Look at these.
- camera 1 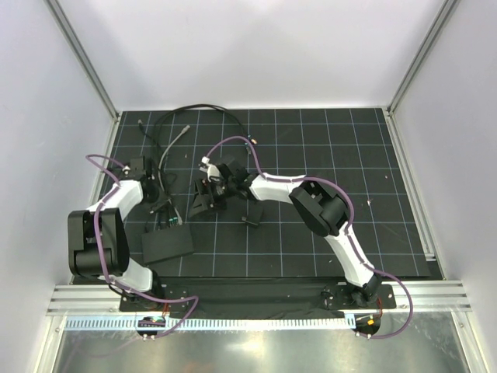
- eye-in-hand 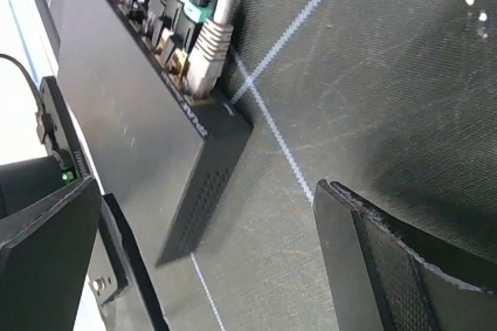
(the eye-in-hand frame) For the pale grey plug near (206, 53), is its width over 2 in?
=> No
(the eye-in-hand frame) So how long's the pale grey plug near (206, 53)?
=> Approximately 1.3 in
